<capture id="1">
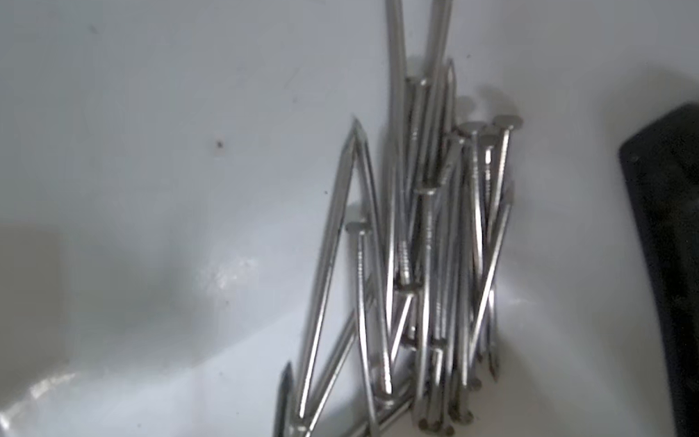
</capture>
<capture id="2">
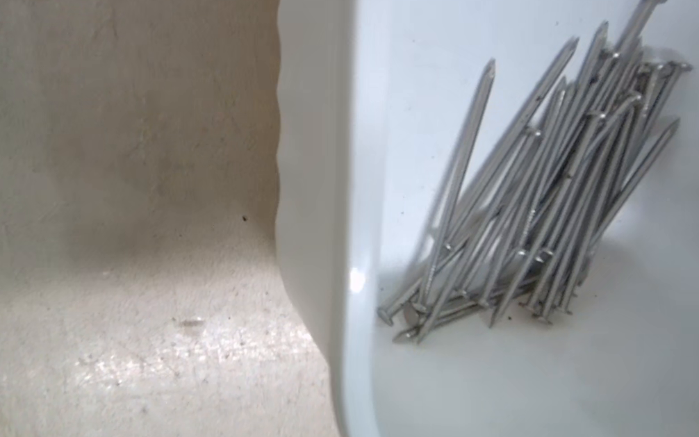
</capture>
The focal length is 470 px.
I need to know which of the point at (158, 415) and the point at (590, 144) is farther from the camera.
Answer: The point at (590, 144).
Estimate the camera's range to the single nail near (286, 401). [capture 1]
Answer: About 5.4 inches.
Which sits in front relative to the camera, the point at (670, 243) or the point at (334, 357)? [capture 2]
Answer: The point at (334, 357).
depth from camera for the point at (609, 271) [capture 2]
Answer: About 7.6 inches.
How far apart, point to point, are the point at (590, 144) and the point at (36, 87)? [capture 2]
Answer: About 7.2 inches.
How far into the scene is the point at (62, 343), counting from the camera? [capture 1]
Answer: About 4.0 inches.
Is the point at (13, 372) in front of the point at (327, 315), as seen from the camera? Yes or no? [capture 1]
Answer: Yes.
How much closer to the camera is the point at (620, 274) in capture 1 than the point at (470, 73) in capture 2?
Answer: 1.2 inches.
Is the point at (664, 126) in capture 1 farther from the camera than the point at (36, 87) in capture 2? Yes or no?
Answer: No.
